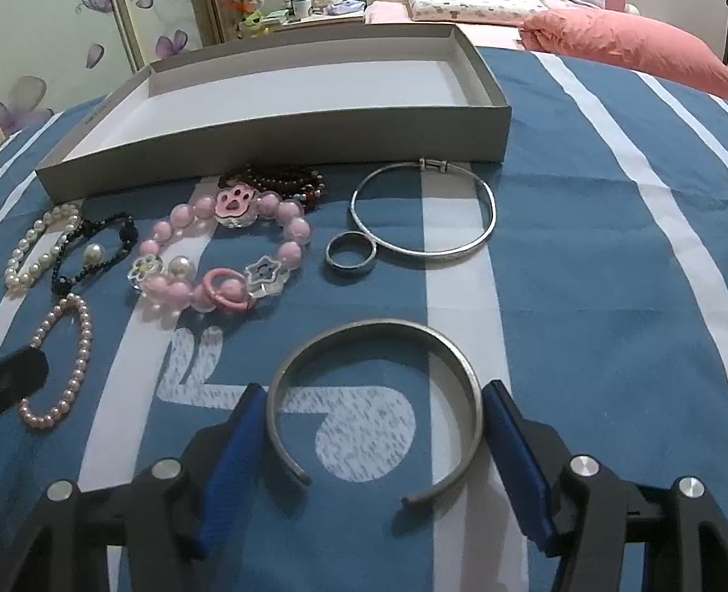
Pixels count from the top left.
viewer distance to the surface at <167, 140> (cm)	19.4
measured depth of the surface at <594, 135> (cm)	22.4
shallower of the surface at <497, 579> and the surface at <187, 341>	surface at <497, 579>
